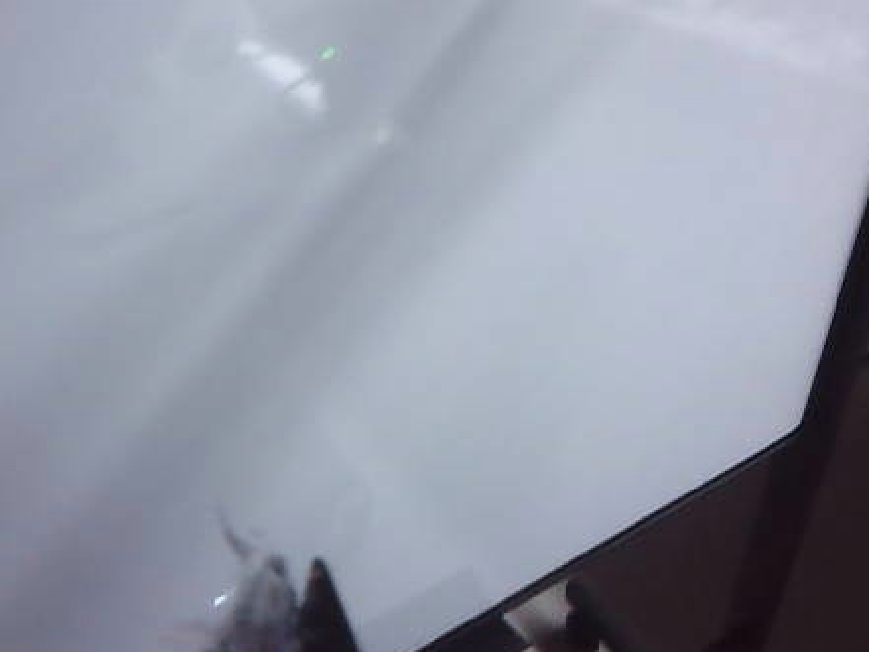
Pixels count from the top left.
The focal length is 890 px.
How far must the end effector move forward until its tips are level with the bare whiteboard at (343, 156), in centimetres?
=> 28.9 cm.
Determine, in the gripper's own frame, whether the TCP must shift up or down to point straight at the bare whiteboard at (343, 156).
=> Down.
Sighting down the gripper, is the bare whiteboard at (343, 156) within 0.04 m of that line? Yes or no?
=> No.
